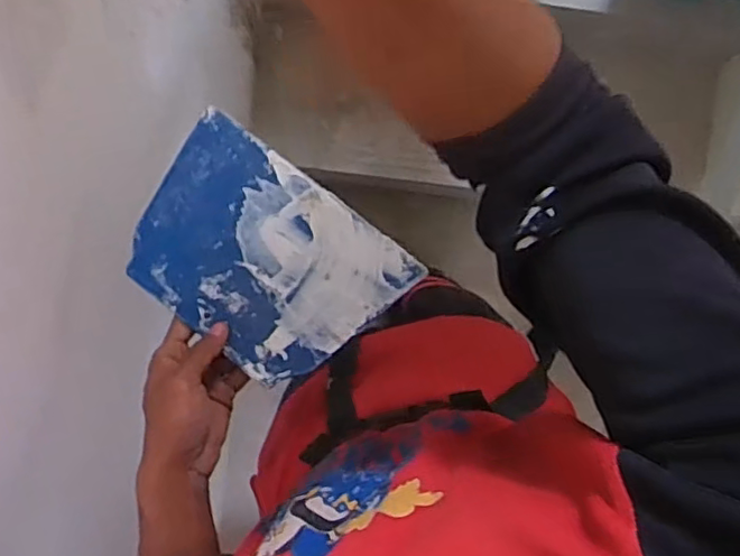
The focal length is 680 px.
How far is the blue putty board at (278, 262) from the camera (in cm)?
53.3
